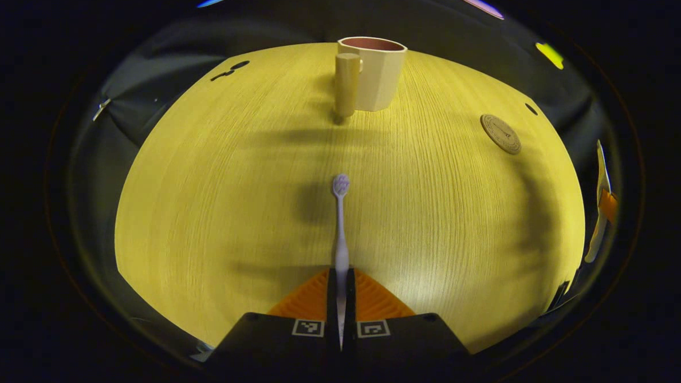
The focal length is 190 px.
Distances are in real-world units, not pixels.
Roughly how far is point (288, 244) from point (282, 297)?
0.184ft

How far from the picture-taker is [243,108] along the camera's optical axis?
21.5 cm

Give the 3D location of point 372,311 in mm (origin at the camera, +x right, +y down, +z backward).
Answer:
(18, 76, -81)

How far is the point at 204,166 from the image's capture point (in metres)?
0.176

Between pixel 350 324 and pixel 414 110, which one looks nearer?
pixel 350 324

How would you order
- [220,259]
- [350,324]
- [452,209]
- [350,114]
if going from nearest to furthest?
[350,324] → [220,259] → [452,209] → [350,114]

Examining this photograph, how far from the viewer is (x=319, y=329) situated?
0.060 m

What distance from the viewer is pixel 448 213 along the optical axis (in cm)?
15.8

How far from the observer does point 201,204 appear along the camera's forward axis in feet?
0.518

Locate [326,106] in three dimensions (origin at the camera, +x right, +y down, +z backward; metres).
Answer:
(-0.018, -0.123, -0.211)

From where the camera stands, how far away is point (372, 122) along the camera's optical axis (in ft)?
0.659

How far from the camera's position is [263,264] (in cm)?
13.8

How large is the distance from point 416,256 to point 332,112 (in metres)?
0.202

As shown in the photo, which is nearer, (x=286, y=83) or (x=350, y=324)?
(x=350, y=324)

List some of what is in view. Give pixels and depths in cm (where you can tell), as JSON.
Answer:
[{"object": "cup", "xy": [378, 71], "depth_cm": 14.1}, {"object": "coaster", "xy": [500, 134]}, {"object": "toothbrush", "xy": [341, 222], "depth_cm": 15.2}, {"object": "desktop", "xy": [464, 222], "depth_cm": 15.4}]

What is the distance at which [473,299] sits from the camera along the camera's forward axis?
12.0 centimetres

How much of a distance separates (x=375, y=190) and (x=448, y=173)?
0.295ft

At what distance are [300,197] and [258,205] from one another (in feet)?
0.136
